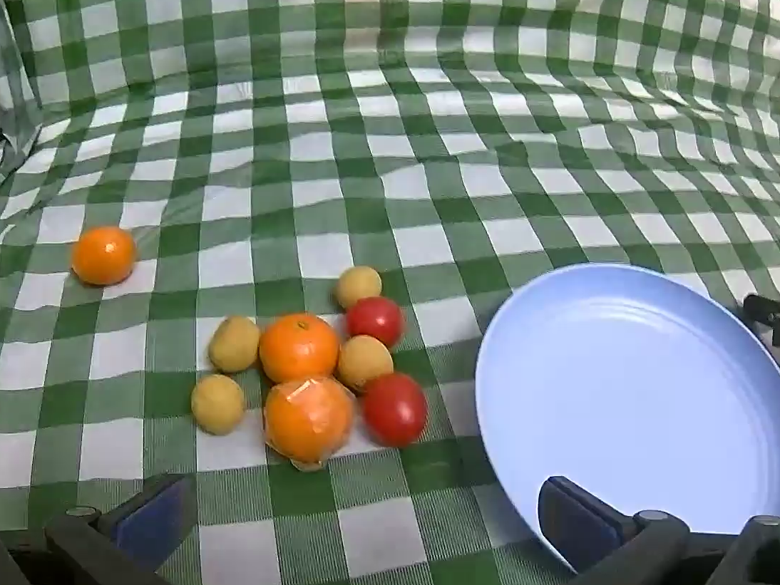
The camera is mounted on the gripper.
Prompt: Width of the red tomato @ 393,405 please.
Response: approximately 1.1 inches

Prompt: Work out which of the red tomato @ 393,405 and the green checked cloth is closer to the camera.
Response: the red tomato

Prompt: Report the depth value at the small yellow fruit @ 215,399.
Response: approximately 9.1 inches

